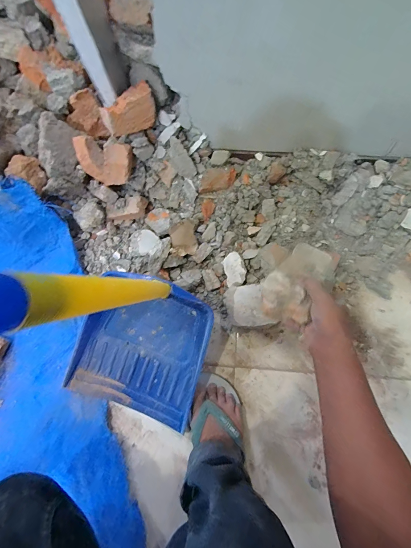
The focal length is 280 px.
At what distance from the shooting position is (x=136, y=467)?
0.576 metres

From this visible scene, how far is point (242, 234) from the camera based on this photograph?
2.124 feet

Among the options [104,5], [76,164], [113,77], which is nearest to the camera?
[104,5]

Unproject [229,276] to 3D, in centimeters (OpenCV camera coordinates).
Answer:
(5.3, 0.5, 61.2)

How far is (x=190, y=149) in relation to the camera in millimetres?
585

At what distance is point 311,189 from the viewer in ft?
2.076

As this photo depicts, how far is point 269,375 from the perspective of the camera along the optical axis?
1.987 ft

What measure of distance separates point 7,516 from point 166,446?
11.47 inches

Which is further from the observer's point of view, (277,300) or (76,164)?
(76,164)

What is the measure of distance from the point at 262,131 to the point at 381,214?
317 millimetres

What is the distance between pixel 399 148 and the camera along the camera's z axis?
22.60 inches

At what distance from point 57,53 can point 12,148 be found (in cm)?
20.6

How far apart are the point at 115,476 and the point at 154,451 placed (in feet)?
0.292

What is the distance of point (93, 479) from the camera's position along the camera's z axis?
1.885 feet

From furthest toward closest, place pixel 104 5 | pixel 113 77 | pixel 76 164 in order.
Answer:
pixel 76 164
pixel 113 77
pixel 104 5

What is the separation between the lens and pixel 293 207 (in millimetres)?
643

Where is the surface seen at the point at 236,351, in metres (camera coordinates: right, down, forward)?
(0.068, 0.172, 0.616)

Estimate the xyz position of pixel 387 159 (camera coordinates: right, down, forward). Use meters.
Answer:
(0.393, -0.249, 0.604)

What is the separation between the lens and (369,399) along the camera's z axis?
0.346 metres

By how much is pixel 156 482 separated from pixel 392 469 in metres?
0.456

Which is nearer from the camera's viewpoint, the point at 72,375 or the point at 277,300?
the point at 277,300

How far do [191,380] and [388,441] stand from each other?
13.74 inches

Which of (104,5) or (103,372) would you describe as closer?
(104,5)
